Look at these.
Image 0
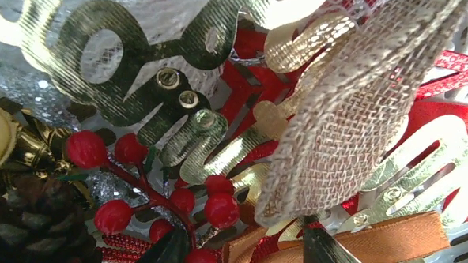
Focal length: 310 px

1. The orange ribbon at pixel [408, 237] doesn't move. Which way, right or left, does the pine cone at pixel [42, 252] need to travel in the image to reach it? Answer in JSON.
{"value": "right"}
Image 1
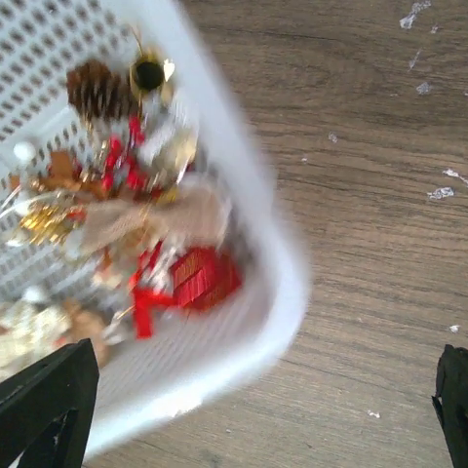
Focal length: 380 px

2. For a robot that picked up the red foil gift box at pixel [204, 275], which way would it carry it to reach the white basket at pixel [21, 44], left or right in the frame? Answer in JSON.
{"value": "left"}
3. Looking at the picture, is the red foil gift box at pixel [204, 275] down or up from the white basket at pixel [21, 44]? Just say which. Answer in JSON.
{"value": "down"}
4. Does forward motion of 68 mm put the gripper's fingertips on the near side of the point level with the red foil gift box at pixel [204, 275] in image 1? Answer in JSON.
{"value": true}
